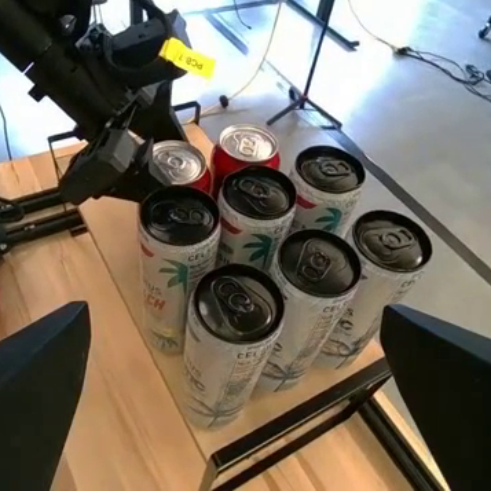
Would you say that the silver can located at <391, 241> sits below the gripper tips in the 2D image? no
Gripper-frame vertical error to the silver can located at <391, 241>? down by 4.9 centimeters
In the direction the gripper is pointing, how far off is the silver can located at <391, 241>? 18.8 centimeters
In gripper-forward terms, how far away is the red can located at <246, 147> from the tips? 31.8 centimeters
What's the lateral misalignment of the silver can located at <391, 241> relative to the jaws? right by 11.5 centimeters
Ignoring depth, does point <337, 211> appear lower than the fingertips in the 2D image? no
